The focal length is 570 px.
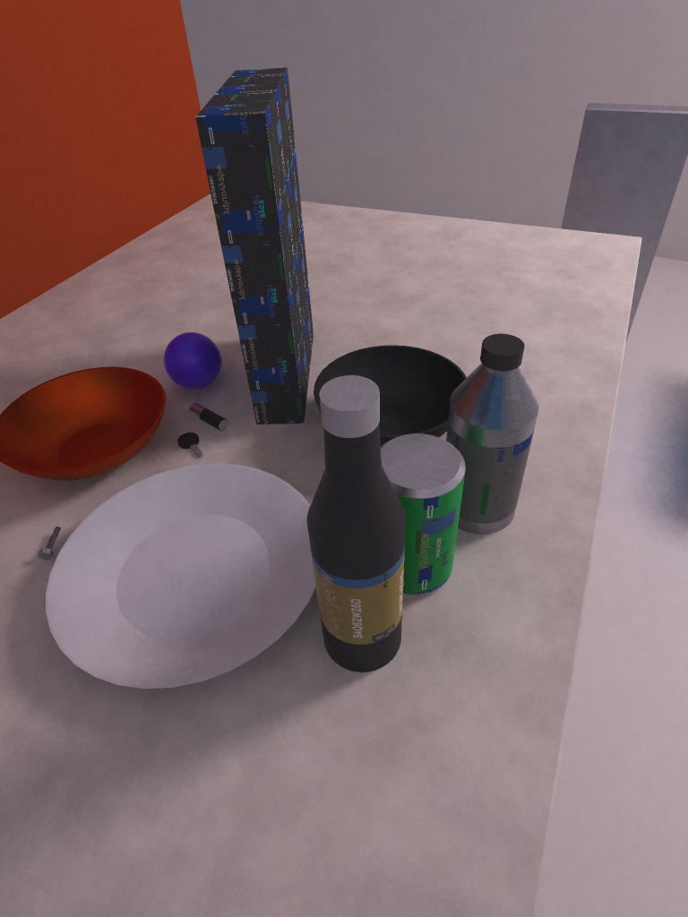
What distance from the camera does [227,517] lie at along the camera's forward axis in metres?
0.533

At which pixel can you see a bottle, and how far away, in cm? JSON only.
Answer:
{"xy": [356, 532], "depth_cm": 32.0}

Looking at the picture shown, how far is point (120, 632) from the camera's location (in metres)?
0.445

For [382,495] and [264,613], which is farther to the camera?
[264,613]

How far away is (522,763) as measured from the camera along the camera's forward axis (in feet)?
1.210

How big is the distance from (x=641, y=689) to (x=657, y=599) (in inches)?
9.99

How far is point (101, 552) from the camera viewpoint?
0.499 m

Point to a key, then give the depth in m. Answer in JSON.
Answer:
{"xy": [190, 442], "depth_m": 0.614}

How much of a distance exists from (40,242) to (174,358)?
423 millimetres

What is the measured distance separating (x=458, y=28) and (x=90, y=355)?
2.742 metres

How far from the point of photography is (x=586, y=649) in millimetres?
1309

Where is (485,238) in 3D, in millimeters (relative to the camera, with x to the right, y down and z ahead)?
(243, -376, 978)

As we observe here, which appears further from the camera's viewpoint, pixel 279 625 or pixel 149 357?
pixel 149 357

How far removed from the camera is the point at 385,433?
60.9 centimetres

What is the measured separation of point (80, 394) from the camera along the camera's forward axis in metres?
0.652

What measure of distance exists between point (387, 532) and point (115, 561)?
0.939ft

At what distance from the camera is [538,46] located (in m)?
2.502

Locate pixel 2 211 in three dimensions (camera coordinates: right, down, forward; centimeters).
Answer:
(-48.7, -35.2, 81.5)

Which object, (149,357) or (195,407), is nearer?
(195,407)
